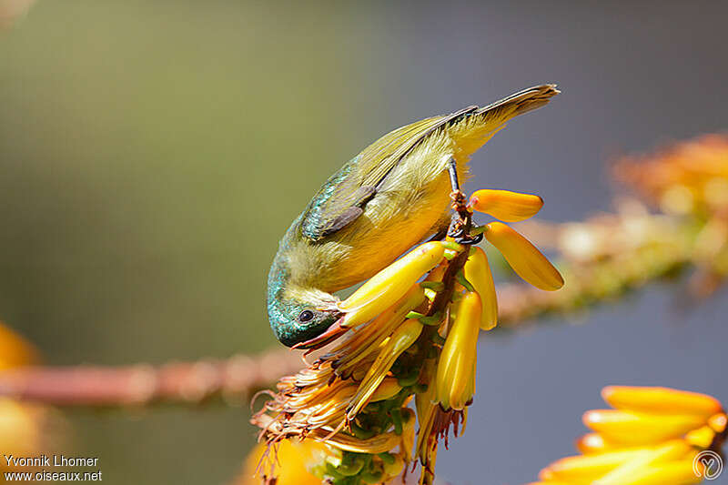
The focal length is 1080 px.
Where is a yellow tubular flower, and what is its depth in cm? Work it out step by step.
Position in the image: (640, 426)
Edge pixels: (584, 423), (701, 426)
Size in pixels = √((701 - 584)² + (426 - 423)²) = 117 px
Real size ≈ 3.1 cm
Distance from the camera = focal length · real size / size in pixels = 1080 · 3.1 / 117 = 28.6 cm
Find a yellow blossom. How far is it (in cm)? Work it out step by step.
Position in the image: (460, 356)
Edge pixels: (449, 409), (471, 292)
Size in pixels = √((471 - 449)² + (409 - 292)²) = 119 px
Real size ≈ 2.7 cm
Distance from the camera = focal length · real size / size in pixels = 1080 · 2.7 / 119 = 24.5 cm
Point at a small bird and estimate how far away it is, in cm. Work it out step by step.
Position in the image: (377, 213)
Edge pixels: (270, 314), (554, 85)
Size in pixels = √((554 - 270)² + (314 - 85)²) = 365 px
Real size ≈ 9.2 cm
Distance from the camera = focal length · real size / size in pixels = 1080 · 9.2 / 365 = 27.2 cm
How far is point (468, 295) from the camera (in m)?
0.251
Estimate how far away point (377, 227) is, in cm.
26.9
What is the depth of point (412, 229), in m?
0.269
